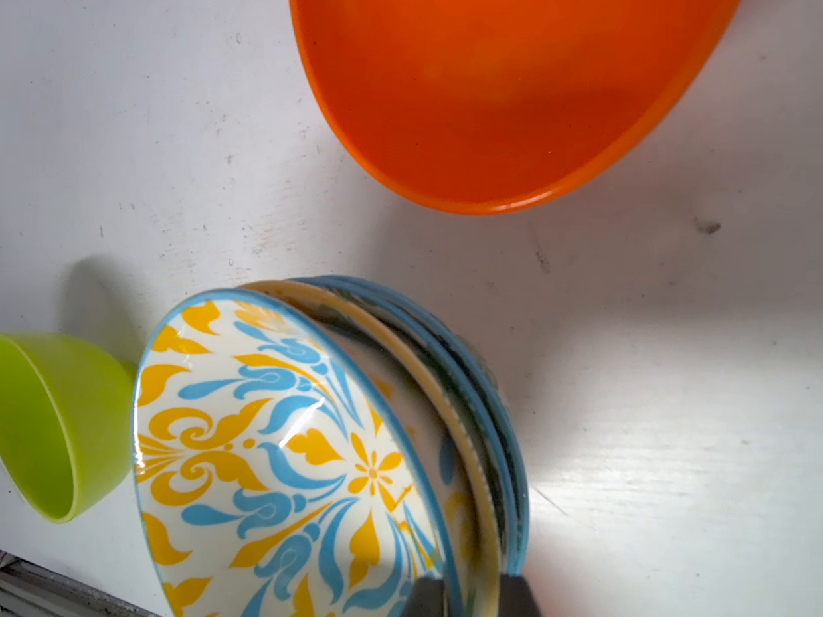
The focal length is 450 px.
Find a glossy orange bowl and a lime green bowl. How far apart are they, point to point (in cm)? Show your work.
Glossy orange bowl: pixel (495, 70), depth: about 14.0 cm
Lime green bowl: pixel (56, 388), depth: about 24.1 cm
Offset in the image plane: about 25.2 cm
Depth offset = 24.1 - 14.0 = 10.1 cm
Straight-line distance = sqrt(offset in the image plane^2 + depth offset^2) = sqrt(25.2^2 + 10.1^2) = 27.1 cm
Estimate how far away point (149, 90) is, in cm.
23.8
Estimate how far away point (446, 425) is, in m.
0.097
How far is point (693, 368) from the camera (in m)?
0.146
